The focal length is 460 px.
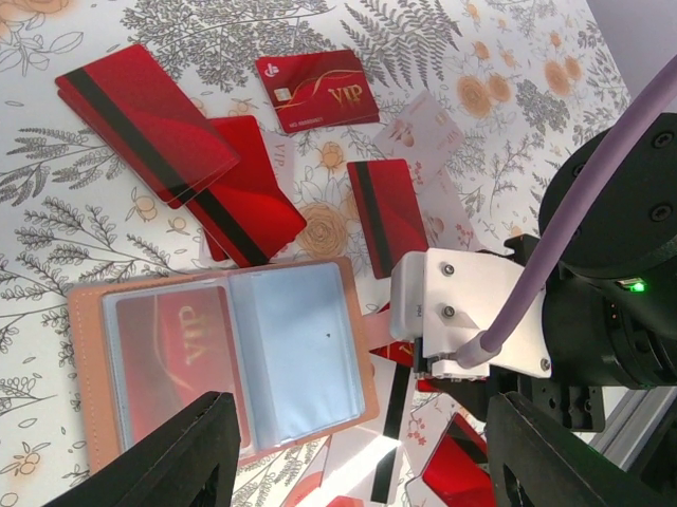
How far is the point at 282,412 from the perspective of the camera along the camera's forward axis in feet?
0.826

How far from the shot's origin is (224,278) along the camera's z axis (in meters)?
0.253

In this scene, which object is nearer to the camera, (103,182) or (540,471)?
(540,471)

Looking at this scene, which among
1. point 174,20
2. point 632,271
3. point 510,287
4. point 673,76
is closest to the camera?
point 673,76

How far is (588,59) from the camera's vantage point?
0.532m

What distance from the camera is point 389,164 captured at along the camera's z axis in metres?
0.341

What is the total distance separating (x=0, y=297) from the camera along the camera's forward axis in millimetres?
213

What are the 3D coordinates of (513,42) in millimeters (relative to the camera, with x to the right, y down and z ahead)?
(180, -217, 461)

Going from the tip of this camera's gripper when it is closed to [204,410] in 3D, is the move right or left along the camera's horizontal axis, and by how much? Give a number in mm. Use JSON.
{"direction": "left", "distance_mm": 29}

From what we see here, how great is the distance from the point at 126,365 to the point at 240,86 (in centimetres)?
18.2

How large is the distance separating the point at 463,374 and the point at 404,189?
182 mm

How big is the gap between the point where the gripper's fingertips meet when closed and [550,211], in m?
0.106

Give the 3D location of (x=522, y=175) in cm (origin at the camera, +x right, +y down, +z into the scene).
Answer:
(17.1, -7.3, 42.0)

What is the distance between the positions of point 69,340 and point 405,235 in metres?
0.218

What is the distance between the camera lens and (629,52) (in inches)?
23.16

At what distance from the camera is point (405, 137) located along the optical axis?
35.7 centimetres

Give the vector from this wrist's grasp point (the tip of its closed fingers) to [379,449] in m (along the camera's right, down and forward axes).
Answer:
(0.020, 0.089, 0.192)

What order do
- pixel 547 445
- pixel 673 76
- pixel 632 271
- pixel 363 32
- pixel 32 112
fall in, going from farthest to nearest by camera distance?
pixel 363 32, pixel 32 112, pixel 632 271, pixel 673 76, pixel 547 445

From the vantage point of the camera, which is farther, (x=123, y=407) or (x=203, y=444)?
(x=123, y=407)

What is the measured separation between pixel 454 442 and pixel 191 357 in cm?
19.1

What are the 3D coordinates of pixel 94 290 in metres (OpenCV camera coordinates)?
(-0.119, 0.018, 0.227)

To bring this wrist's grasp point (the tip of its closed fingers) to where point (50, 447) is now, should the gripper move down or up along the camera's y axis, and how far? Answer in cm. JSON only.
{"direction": "down", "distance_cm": 5.3}

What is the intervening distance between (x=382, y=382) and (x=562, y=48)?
0.442m

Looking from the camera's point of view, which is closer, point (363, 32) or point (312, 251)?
point (312, 251)

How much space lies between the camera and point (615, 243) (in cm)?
13.1

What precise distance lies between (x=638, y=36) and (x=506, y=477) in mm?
693

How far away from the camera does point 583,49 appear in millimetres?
532
